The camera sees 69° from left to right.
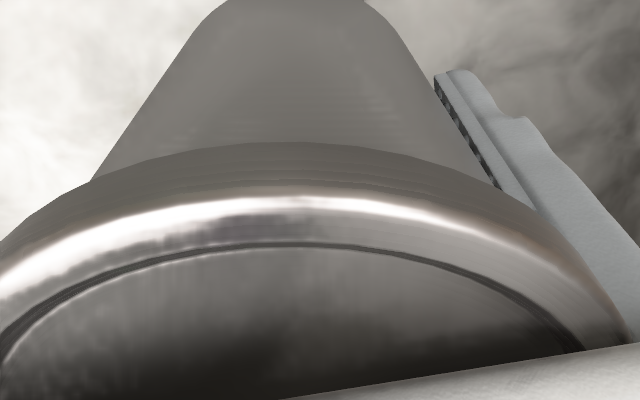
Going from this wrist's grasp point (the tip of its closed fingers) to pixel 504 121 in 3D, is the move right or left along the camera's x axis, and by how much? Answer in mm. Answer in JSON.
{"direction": "right", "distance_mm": 46}

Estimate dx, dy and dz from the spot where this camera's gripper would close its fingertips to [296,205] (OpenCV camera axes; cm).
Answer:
(0.5, 2.1, -10.7)

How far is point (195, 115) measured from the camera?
63mm

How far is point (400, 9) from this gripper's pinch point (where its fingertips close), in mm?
157

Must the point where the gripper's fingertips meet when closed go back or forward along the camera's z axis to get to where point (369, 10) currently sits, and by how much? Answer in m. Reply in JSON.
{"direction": "back", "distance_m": 0.020}

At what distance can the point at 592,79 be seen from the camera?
0.29 m

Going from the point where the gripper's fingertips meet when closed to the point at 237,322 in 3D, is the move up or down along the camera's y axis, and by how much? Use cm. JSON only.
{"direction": "down", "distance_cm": 3.3}

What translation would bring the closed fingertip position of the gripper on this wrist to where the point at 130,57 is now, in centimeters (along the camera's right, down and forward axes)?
(-10.5, -6.3, 13.1)

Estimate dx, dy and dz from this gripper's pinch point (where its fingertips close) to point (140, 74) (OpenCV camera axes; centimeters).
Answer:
(-10.1, -5.5, 13.7)

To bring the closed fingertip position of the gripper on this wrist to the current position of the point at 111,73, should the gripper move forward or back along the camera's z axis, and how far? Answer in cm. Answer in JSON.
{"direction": "forward", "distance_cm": 13.6}

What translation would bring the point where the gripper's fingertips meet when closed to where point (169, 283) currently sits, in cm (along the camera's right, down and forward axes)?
(-0.8, 2.9, -9.9)

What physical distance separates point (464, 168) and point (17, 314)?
0.176 ft

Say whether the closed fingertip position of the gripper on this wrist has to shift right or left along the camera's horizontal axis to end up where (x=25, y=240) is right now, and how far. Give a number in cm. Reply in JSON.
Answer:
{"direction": "left", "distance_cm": 2.0}

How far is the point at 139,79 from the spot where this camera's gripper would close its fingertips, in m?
0.18

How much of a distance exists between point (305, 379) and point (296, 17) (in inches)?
2.85

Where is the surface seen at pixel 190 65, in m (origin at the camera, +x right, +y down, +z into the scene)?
(-0.024, -0.025, 0.087)

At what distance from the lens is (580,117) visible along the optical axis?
311mm

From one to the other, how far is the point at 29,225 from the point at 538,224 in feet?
0.16

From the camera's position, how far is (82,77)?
0.923ft

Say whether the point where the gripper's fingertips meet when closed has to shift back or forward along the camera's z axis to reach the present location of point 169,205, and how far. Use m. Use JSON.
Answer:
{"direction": "back", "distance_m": 0.107}
